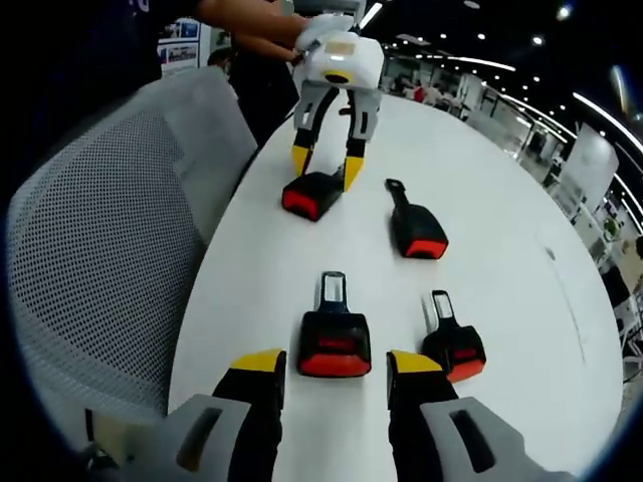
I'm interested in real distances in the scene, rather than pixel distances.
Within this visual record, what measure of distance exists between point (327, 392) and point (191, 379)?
10.8 centimetres

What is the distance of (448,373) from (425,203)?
0.805 ft

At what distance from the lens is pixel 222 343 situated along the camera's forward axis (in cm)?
14.5

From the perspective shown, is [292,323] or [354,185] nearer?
[292,323]

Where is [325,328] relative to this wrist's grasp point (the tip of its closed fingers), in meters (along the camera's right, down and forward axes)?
(-0.006, -0.009, 0.010)

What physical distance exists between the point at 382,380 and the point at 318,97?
288mm

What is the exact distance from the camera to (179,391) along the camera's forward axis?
0.111 meters

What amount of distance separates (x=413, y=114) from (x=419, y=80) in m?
5.079

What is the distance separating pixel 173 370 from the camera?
0.399ft

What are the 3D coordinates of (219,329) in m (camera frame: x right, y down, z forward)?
(-0.090, 0.066, 0.152)

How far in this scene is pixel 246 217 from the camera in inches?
9.34

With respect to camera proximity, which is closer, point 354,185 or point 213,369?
point 213,369

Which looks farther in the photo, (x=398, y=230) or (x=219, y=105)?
(x=219, y=105)

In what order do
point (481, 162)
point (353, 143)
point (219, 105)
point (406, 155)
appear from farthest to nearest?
point (481, 162) > point (406, 155) > point (219, 105) > point (353, 143)

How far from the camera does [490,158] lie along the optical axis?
60.1cm

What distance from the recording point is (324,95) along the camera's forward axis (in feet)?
0.651

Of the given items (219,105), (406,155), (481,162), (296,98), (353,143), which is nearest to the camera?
(353,143)

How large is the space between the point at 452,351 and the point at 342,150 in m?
0.378

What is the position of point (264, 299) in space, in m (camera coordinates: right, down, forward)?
(-0.055, 0.043, 0.175)

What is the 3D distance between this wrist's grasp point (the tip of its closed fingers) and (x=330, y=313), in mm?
27

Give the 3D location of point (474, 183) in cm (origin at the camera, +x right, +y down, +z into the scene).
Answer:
(33.6, -15.4, 38.9)

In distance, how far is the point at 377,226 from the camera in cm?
24.8

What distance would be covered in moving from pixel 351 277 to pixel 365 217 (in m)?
0.090

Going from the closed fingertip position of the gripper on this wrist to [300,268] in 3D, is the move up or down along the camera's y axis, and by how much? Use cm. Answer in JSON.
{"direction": "up", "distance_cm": 4.4}

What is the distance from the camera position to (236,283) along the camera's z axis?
0.182 m

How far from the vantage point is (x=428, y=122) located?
74.5 centimetres

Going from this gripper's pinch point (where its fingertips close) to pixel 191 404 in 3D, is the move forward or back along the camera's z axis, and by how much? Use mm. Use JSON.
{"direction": "back", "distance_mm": 81}
